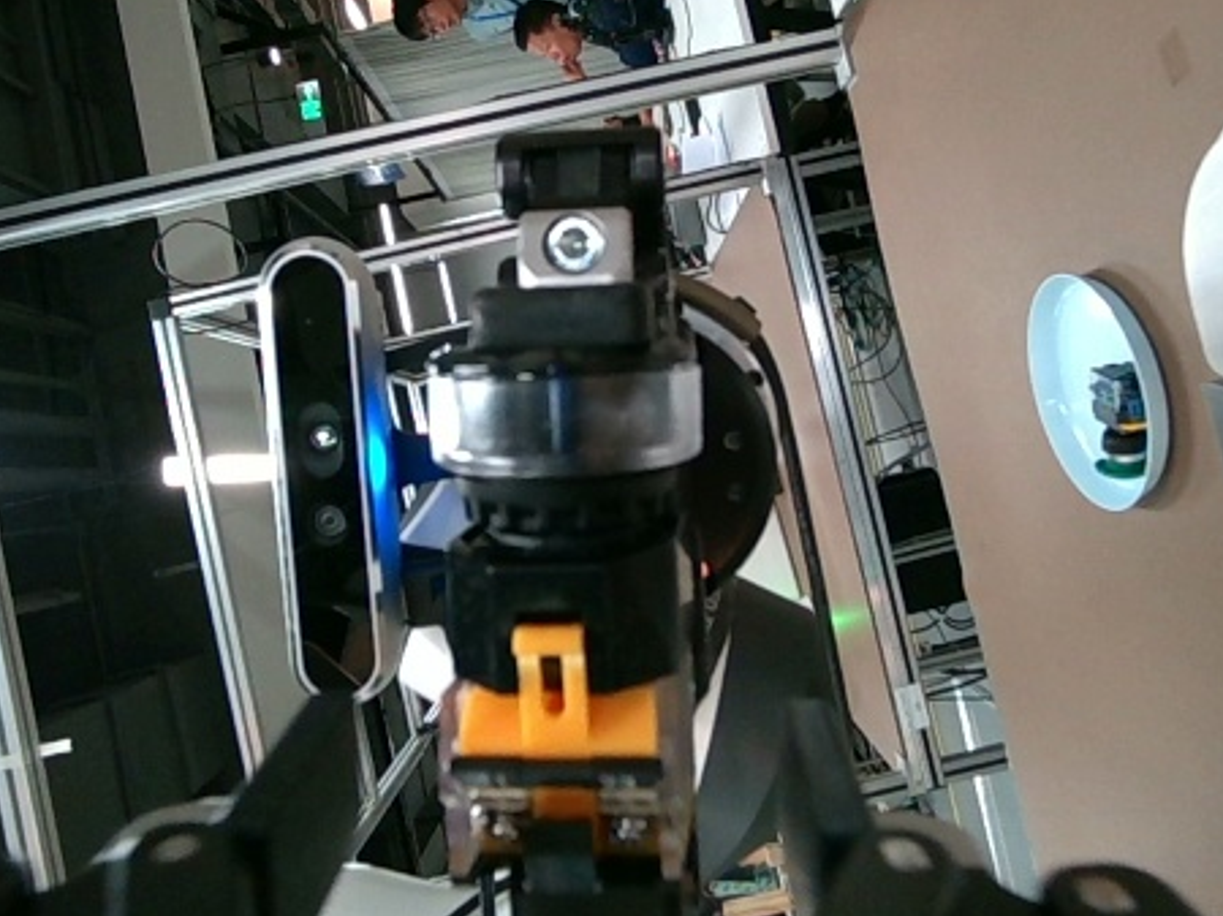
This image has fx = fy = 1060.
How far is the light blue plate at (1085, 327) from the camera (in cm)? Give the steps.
Physical size ≈ 18.1 cm
Edges: (1066, 274), (1132, 507)
Apparent size = √((1132 - 1066)² + (507 - 274)²) = 242 px
Depth = focal length × physical size / apparent size = 1060 × 18.1 / 242 = 79.3 cm
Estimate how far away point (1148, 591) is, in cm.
81.5
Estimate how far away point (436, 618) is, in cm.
22.3
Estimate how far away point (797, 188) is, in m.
2.018
